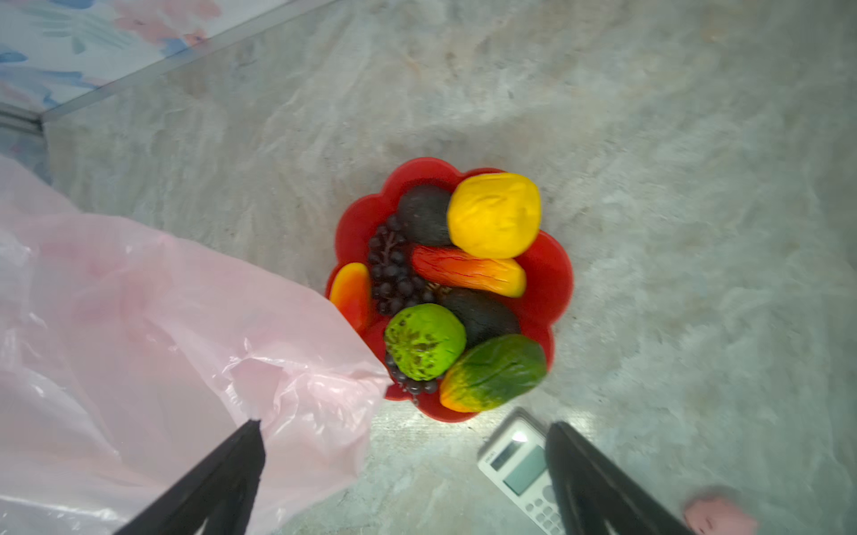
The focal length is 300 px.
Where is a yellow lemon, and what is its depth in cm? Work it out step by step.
Position in the image: (495, 205)
Opposite edges: (447, 216), (540, 216)
Apparent size = 540 - 447 = 93 px
Real size ≈ 7.9 cm
Distance from the camera = focal length · real size / apparent size = 300 · 7.9 / 93 = 25.5 cm
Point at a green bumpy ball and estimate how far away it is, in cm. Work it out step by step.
Position in the image: (424, 335)
Opposite edges: (396, 364), (453, 314)
Apparent size = √((453 - 396)² + (364 - 314)²) = 76 px
Real size ≈ 6.8 cm
Distance from the camera = focal length · real size / apparent size = 300 · 6.8 / 76 = 26.8 cm
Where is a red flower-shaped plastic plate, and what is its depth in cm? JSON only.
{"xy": [540, 307], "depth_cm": 29.7}
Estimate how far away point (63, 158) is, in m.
0.540
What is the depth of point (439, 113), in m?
0.350
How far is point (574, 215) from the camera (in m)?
0.317
